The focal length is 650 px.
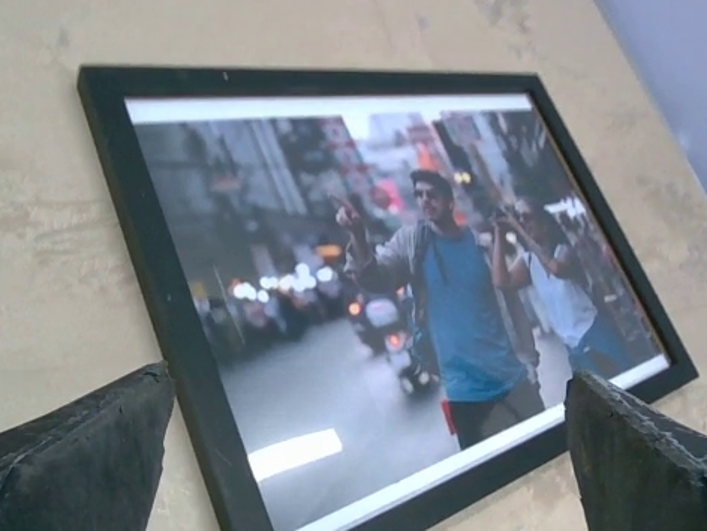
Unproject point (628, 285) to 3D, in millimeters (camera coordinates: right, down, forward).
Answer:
(256, 19, 579)

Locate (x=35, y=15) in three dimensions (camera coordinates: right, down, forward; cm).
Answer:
(-20.5, -16.1, 43.3)

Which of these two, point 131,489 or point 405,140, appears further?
point 405,140

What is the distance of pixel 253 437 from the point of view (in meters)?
0.36

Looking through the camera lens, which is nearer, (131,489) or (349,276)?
(131,489)

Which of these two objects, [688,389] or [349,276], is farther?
[688,389]

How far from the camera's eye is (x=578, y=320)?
20.97 inches

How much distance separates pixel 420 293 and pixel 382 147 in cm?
12.4

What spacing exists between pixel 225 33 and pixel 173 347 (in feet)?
0.86

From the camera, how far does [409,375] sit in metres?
0.43

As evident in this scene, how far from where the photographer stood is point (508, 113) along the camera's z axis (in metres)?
0.61

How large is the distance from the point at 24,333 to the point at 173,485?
4.31 inches

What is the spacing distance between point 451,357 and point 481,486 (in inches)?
3.54

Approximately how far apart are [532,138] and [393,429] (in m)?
0.34

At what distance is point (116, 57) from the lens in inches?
17.60

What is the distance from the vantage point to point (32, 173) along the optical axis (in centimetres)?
38.5

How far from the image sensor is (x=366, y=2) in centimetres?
60.0

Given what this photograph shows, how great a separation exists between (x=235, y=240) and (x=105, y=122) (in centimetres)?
10.4

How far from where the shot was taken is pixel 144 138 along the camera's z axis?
41.5 cm

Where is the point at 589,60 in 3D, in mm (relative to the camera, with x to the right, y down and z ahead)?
(282, -244, 751)

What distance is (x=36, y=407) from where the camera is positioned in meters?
0.33

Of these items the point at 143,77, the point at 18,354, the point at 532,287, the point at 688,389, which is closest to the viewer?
the point at 18,354

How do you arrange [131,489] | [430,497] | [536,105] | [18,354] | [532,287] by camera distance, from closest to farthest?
[131,489], [18,354], [430,497], [532,287], [536,105]
